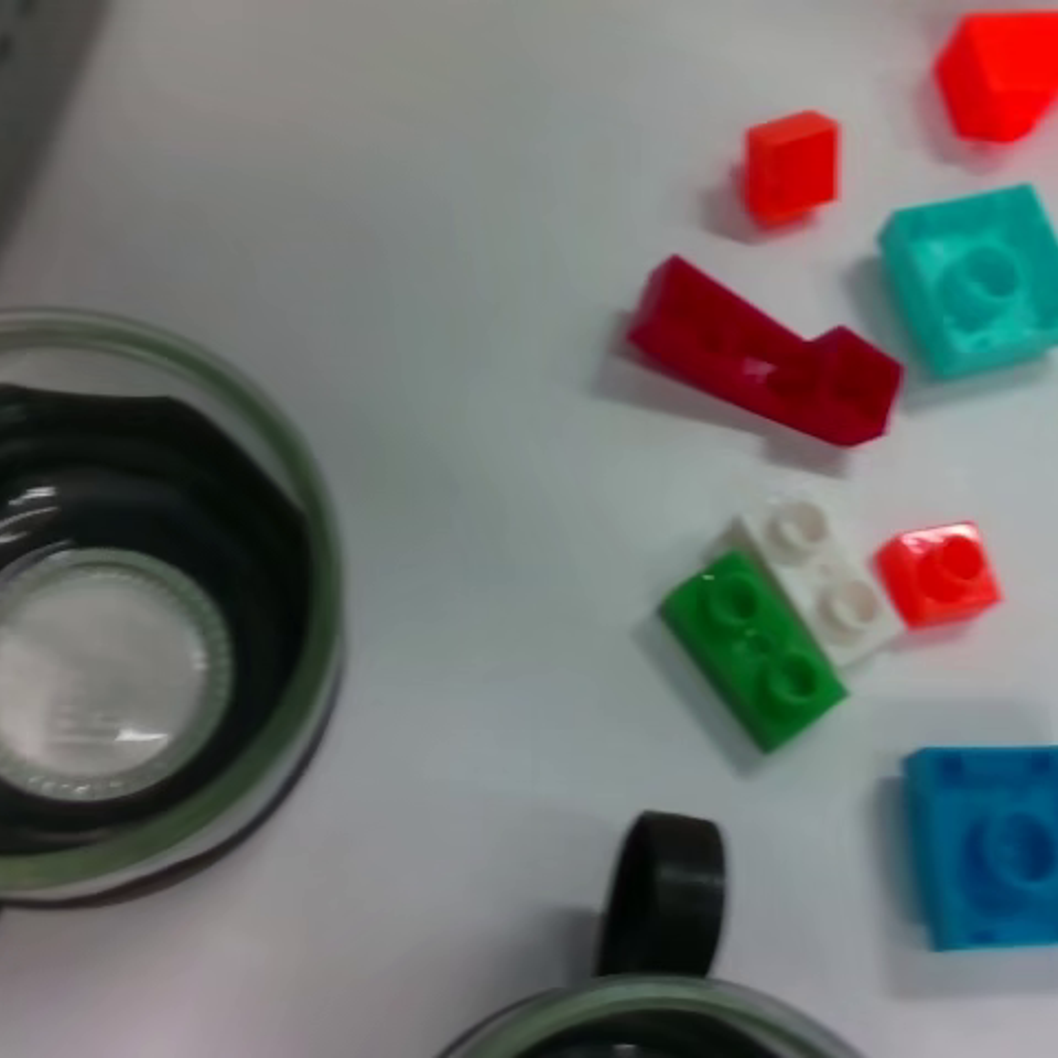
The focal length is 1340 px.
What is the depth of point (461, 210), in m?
0.25
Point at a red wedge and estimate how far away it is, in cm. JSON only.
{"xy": [1015, 67], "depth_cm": 26.8}
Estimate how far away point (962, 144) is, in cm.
27.7
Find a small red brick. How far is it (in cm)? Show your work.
Location: (942, 574)
Opposite edges: (889, 594), (986, 556)
Span in pixels = √((986 − 889)² + (594 − 556)²) = 104 px
Physical span ≈ 1.8 cm
Distance from the camera = focal length × physical span / span in pixels = 1340 × 1.8 / 104 = 23.2 cm
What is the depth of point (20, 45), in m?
0.21
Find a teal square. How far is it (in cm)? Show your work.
Location: (986, 274)
Opposite edges: (942, 204), (1020, 362)
Span in pixels = √((1020 − 942)² + (362 − 204)²) = 176 px
Physical span ≈ 3.3 cm
Distance from the camera = focal length × physical span / span in pixels = 1340 × 3.3 / 176 = 25.1 cm
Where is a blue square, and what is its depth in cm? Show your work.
Location: (1015, 843)
Opposite edges: (1013, 748), (1024, 946)
Span in pixels = √((1024 − 1013)² + (946 − 748)²) = 198 px
Physical span ≈ 3.1 cm
Distance from the camera = focal length × physical span / span in pixels = 1340 × 3.1 / 198 = 21.0 cm
